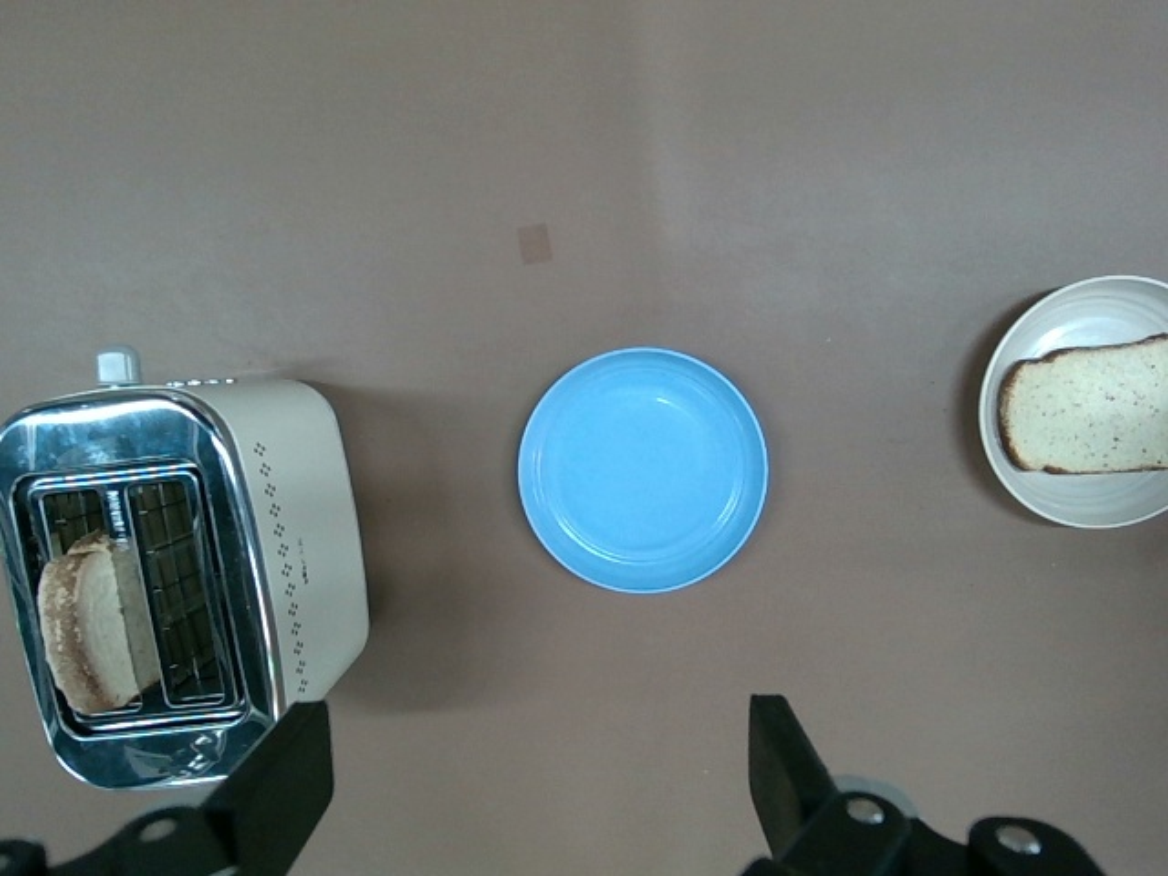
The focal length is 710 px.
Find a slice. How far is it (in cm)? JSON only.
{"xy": [1081, 409], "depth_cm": 55.5}
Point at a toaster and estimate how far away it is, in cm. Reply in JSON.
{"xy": [216, 479], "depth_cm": 41.2}
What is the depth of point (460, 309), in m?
0.576
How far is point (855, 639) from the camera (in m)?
0.603
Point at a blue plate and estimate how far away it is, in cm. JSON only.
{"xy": [643, 451], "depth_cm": 57.9}
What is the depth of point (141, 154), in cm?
56.7
